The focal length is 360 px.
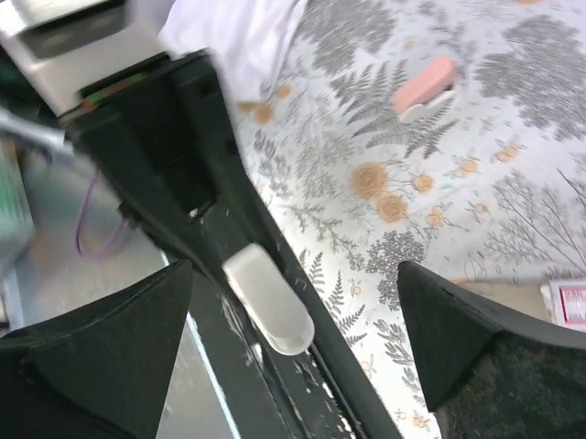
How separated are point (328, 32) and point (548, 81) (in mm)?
253

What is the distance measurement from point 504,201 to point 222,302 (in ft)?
1.057

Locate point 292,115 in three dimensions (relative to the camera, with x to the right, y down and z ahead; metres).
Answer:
(-0.005, -0.135, 0.447)

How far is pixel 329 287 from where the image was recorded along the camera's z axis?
38.0 cm

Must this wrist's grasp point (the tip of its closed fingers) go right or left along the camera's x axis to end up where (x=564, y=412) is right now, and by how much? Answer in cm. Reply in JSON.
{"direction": "right", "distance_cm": 4.5}

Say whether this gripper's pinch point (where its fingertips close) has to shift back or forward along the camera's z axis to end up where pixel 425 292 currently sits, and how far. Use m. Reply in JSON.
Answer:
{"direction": "back", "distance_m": 0.033}

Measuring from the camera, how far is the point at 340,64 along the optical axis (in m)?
0.429

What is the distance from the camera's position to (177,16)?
57.4cm

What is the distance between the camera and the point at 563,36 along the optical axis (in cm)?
32.2

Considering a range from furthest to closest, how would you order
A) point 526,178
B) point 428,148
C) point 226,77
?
point 226,77, point 428,148, point 526,178

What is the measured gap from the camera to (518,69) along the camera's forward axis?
0.334m

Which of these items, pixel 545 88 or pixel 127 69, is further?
pixel 545 88

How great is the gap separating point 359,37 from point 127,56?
1.098ft

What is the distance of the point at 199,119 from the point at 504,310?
5.97 inches

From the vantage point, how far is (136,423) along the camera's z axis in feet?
0.319

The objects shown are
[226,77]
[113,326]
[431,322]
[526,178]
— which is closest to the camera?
[113,326]

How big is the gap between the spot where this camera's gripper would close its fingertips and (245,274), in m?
0.045

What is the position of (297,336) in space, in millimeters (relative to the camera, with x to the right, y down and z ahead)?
(0, 53, 168)

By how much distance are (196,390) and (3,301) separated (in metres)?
0.518

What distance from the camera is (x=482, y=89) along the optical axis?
34.6cm

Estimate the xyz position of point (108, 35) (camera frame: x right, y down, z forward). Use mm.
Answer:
(-82, -83, 155)

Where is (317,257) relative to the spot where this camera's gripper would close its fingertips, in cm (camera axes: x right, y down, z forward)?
(2.4, 1.8, 24.4)

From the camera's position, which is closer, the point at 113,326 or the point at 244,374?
the point at 113,326

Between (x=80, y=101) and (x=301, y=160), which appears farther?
(x=301, y=160)

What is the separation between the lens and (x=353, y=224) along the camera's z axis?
38.1cm

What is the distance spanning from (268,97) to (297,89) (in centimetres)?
4.1

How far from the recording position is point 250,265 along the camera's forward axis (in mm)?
188
